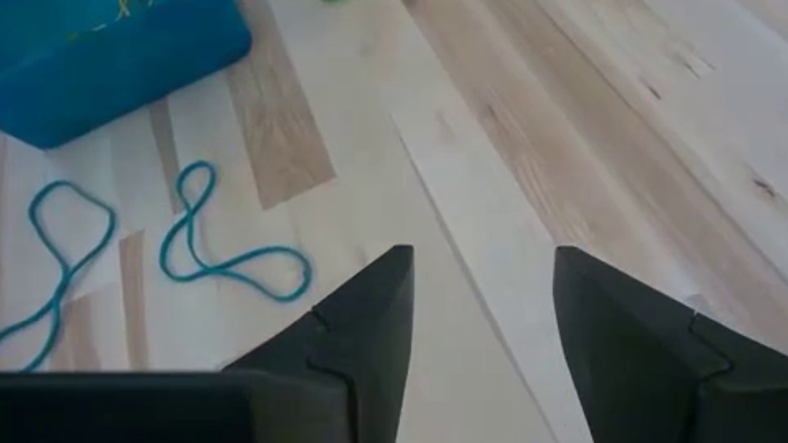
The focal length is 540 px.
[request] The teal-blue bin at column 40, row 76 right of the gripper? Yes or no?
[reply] no
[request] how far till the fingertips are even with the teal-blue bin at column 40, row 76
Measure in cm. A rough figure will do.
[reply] About 23 centimeters, forward only.
